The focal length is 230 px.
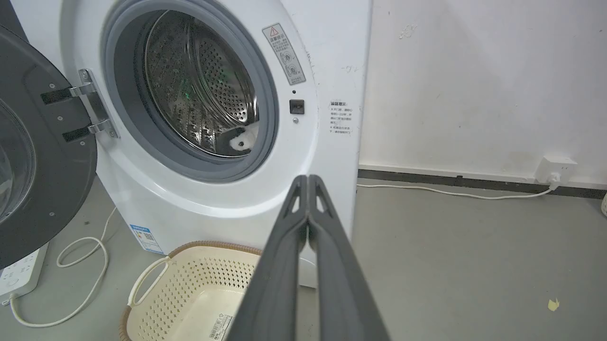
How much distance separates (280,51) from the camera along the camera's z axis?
0.331 m

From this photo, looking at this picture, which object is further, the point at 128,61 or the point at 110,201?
the point at 110,201

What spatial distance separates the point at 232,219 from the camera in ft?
1.703

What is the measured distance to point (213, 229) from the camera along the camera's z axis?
556 mm

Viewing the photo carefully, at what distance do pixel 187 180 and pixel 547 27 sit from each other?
101.7cm

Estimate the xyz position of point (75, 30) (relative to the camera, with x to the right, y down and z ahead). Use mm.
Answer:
(-406, -276, 392)

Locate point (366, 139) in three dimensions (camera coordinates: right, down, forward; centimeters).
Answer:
(23.8, -17.7, 87.9)

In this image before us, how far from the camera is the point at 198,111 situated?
1.720 feet

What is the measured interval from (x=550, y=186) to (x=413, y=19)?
77.0 cm

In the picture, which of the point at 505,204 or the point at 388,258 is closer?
the point at 388,258

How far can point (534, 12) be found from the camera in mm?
581

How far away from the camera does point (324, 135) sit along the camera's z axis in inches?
14.24

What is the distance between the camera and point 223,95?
19.44 inches

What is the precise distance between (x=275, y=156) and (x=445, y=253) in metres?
0.594

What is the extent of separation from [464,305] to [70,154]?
939 mm

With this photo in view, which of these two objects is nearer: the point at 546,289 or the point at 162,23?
the point at 162,23

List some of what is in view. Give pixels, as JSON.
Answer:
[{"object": "power strip", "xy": [19, 275]}, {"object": "white cable", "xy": [457, 194]}]

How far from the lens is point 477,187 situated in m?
0.852
